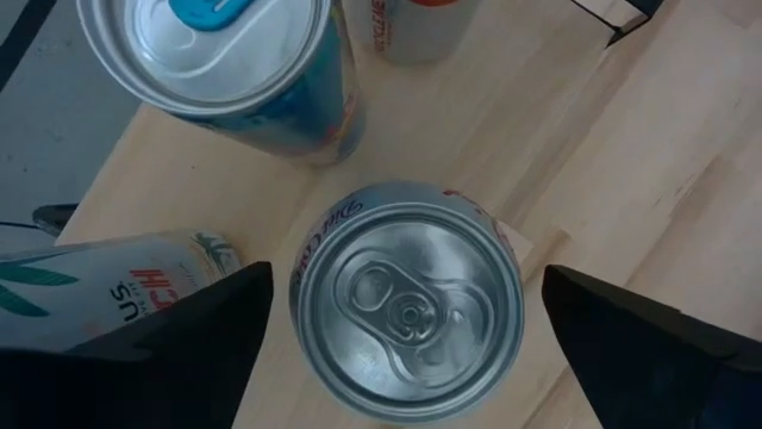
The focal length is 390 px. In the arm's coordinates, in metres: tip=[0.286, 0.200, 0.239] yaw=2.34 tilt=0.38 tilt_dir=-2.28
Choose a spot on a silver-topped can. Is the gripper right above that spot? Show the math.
Silver-topped can: at (408, 302)
Where the gripper would land: (419, 285)
Gap right in the picture ≈ -0.003 m
Gap up in the picture ≈ -0.001 m
Picture right, in the arm's axes = (cos(yaw), sin(yaw)) = (cos(2.34), sin(2.34)) = (-0.696, 0.718)
Picture up, in the arm's axes = (-sin(yaw), cos(yaw)) = (-0.718, -0.696)
Move = gap right * picture right + gap up * picture up = -0.003 * (-0.696, 0.718) + (-0.001) * (-0.718, -0.696) = (0.003, -0.001) m
Goal = tip + move = (0.286, 0.200) + (0.003, -0.001) = (0.289, 0.199) m
Length of the move = sqrt(0.003^2 + (-0.001)^2) = 0.003 m
Lined up (within 0.02 m)? 0.003 < 0.02, so yes
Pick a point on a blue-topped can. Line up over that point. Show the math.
Blue-topped can: at (236, 63)
Where the gripper would land: (419, 285)
Gap right in the picture ≈ -0.039 m
Gap up in the picture ≈ 0.050 m
Picture right, in the arm's axes = (cos(yaw), sin(yaw)) = (cos(2.34), sin(2.34)) = (-0.696, 0.718)
Picture up, in the arm's axes = (-sin(yaw), cos(yaw)) = (-0.718, -0.696)
Move = gap right * picture right + gap up * picture up = -0.039 * (-0.696, 0.718) + 0.050 * (-0.718, -0.696) = (-0.009, -0.063) m
Goal = tip + move = (0.286, 0.200) + (-0.009, -0.063) = (0.277, 0.137) m
Length of the move = sqrt((-0.009)^2 + (-0.063)^2) = 0.064 m
Already lined up (within 0.02 m)? 0.064 >= 0.02, so no
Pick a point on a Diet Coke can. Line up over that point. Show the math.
Diet Coke can: at (411, 29)
Where the gripper would land: (419, 285)
Gap right in the picture ≈ 0.001 m
Gap up in the picture ≈ 0.100 m
Picture right, in the arm's axes = (cos(yaw), sin(yaw)) = (cos(2.34), sin(2.34)) = (-0.696, 0.718)
Picture up, in the arm's axes = (-sin(yaw), cos(yaw)) = (-0.718, -0.696)
Move = gap right * picture right + gap up * picture up = 0.001 * (-0.696, 0.718) + 0.100 * (-0.718, -0.696) = (-0.072, -0.069) m
Goal = tip + move = (0.286, 0.200) + (-0.072, -0.069) = (0.214, 0.131) m
Length of the move = sqrt((-0.072)^2 + (-0.069)^2) = 0.100 m
Already lined up (within 0.02 m)? 0.100 >= 0.02, so no
